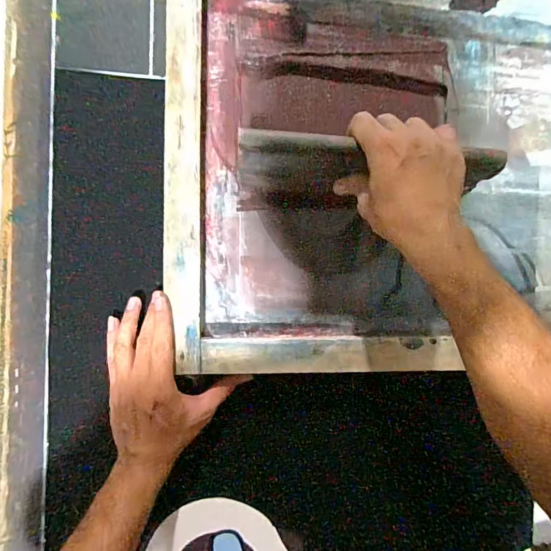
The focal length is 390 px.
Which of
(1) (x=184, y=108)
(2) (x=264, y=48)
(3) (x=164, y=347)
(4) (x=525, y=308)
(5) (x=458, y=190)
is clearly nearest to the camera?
(4) (x=525, y=308)

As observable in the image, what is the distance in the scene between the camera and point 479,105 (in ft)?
1.627

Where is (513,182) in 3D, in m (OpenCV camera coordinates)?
(0.297, -0.113, 0.492)

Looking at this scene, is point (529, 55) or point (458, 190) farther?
point (529, 55)

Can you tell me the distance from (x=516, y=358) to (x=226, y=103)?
15.20 inches

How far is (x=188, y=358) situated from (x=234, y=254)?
0.124 m

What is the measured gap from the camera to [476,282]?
0.954ft

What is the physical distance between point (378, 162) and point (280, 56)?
0.228 m

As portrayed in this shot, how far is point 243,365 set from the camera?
405 millimetres

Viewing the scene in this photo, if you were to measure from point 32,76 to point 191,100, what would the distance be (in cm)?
17.4

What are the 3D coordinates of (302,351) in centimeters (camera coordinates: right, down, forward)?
(2.9, 8.3, 41.3)

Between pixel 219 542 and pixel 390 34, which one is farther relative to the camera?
pixel 390 34

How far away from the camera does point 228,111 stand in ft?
1.509

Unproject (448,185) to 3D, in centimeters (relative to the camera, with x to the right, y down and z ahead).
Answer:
(14.1, -7.2, 32.3)

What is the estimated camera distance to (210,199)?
0.449 meters

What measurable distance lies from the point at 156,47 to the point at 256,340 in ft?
1.121

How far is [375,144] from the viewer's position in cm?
33.3

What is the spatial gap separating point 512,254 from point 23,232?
56.4cm

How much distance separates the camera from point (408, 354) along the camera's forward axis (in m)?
0.428

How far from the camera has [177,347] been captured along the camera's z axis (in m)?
0.398

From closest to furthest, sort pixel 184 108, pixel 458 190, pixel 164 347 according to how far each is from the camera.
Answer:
1. pixel 458 190
2. pixel 164 347
3. pixel 184 108

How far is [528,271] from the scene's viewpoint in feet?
1.602

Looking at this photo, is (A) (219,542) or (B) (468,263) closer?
(B) (468,263)
